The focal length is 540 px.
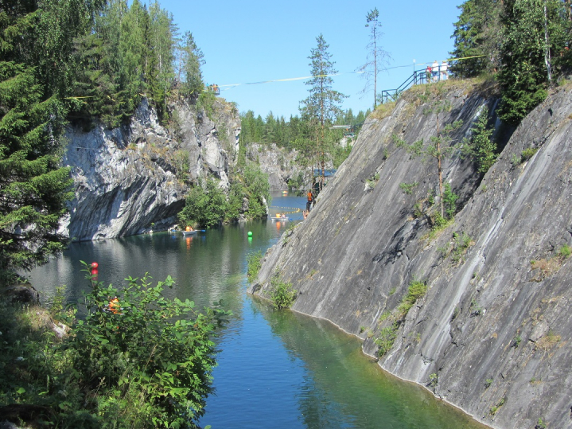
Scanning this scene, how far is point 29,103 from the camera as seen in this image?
61.6 feet

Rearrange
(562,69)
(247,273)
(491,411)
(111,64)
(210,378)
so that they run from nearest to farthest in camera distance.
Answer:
(210,378) < (491,411) < (562,69) < (247,273) < (111,64)

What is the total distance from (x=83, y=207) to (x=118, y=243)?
5549 mm

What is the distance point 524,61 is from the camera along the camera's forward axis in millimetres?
21134

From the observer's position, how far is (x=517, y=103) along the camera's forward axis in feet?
70.4

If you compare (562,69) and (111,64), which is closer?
(562,69)

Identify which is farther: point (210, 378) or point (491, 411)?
point (491, 411)

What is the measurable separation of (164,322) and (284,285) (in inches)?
936

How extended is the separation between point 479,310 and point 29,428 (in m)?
13.5

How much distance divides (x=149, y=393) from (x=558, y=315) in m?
11.1

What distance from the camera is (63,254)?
52986 millimetres

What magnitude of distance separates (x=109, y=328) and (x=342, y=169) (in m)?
29.6

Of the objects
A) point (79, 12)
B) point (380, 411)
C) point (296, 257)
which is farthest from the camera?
point (296, 257)

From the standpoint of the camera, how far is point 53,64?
23854 mm

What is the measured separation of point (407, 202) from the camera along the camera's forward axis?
26997 millimetres

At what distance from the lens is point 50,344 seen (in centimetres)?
915

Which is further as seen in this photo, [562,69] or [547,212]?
[562,69]

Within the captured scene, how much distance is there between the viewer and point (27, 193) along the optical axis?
18140mm

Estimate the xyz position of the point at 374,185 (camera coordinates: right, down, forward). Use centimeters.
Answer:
(503, -167, 3091)

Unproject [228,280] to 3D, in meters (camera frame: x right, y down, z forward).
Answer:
(-4.33, 5.00, 40.75)

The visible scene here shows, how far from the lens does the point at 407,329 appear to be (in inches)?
791

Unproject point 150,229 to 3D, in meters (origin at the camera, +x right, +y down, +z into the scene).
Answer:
(-18.41, 2.06, 73.31)

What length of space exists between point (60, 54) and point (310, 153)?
89.5ft
